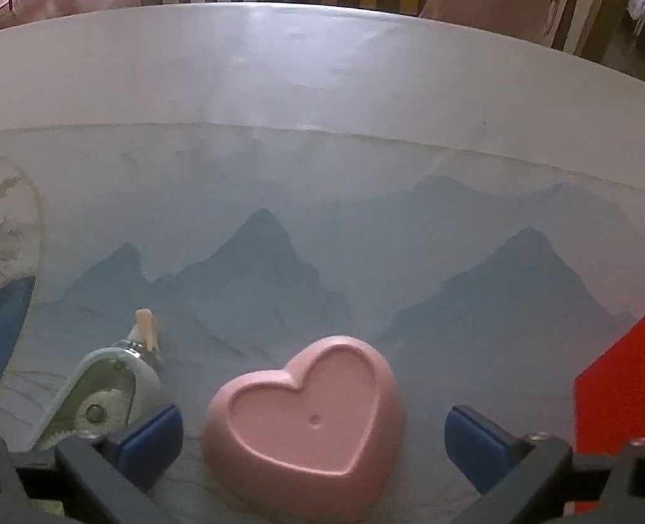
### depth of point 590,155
24.2 centimeters

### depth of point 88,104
25.2 centimeters

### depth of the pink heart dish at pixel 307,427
12.7 centimeters

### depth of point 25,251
18.5 centimeters

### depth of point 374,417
12.9 centimeters

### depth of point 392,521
12.8 centimeters

